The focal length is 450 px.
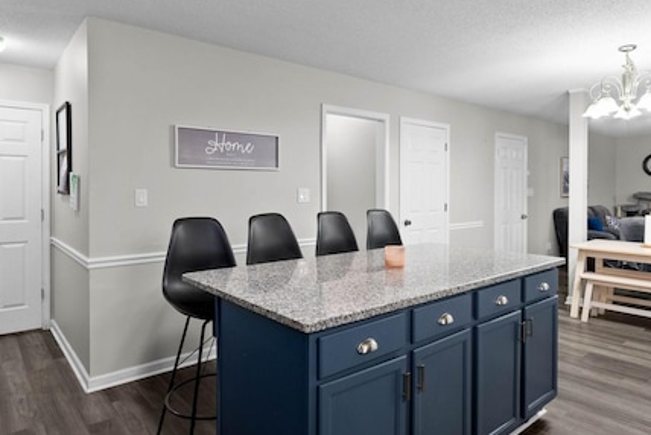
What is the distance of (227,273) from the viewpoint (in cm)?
212

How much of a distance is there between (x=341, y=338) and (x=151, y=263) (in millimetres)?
2178

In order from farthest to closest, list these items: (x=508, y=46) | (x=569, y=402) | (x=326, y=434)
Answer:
(x=508, y=46) > (x=569, y=402) > (x=326, y=434)

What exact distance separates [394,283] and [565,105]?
17.0 ft

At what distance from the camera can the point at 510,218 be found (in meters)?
6.57

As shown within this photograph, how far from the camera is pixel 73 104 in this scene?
3.29 meters

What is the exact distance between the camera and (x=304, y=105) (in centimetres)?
407

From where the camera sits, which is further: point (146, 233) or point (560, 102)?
point (560, 102)

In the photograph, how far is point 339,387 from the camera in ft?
4.87

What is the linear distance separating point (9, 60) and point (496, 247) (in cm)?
587

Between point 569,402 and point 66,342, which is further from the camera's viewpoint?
point 66,342

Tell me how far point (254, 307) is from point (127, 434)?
148 cm

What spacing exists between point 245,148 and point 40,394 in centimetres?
215

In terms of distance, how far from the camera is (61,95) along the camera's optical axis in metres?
3.70

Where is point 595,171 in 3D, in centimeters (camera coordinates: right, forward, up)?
(533, 891, 93)

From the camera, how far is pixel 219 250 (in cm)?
270

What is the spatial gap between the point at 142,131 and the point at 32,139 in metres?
1.64

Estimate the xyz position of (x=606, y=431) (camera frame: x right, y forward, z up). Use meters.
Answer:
(1.49, 2.46, -1.13)

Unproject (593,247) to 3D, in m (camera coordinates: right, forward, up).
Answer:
(2.56, 4.33, -0.28)

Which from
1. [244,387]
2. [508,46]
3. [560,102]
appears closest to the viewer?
[244,387]

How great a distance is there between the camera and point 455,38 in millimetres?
3331

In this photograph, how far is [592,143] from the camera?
8.75m

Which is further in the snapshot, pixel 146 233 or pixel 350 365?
pixel 146 233
